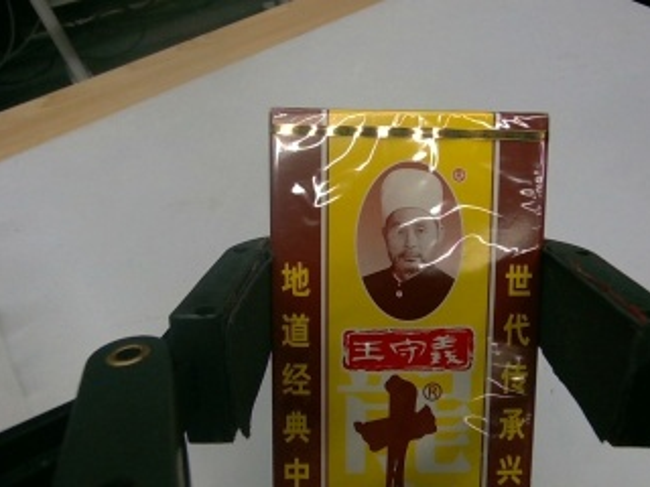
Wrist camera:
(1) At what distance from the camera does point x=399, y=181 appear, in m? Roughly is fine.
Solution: It's about 0.09 m away.
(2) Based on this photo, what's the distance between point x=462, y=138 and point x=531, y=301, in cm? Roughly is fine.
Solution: They're about 4 cm apart.
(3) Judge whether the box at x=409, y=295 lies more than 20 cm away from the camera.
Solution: no
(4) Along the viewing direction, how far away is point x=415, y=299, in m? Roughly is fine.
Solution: I'd estimate 0.09 m.
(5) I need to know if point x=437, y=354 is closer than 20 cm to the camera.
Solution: yes
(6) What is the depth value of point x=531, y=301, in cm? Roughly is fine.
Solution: The camera is 9 cm from point x=531, y=301.
